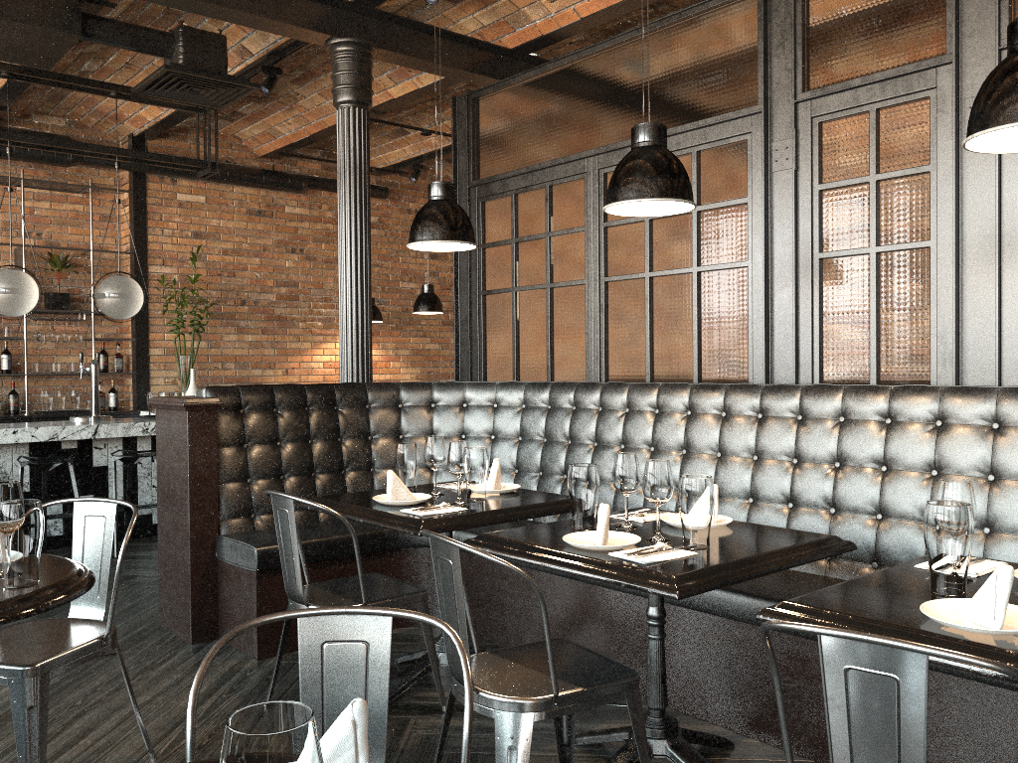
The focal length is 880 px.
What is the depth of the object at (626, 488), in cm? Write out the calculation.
Edge pixels: (628, 451), (624, 530)
True size ≈ 25.8 cm
Apparent size = √((628 - 624)² + (530 - 451)²) = 79 px
Distance = focal length · true size / apparent size = 880 · 25.8 / 79 = 287.4 cm
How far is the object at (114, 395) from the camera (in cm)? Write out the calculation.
Edge pixels: (113, 381), (113, 412)
True size ≈ 29.5 cm
Apparent size = 412 - 381 = 31 px
Distance = focal length · true size / apparent size = 880 · 29.5 / 31 = 837.4 cm
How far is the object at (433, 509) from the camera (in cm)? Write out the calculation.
Edge pixels: (402, 513), (464, 506)
True size ≈ 23.4 cm
Apparent size = √((464 - 402)² + (513 - 506)²) = 62 px
Distance = focal length · true size / apparent size = 880 · 23.4 / 62 = 332.1 cm
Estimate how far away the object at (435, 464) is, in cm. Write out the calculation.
Edge pixels: (443, 436), (435, 502)
True size ≈ 27.4 cm
Apparent size = √((443 - 435)² + (502 - 436)²) = 66 px
Distance = focal length · true size / apparent size = 880 · 27.4 / 66 = 365.3 cm
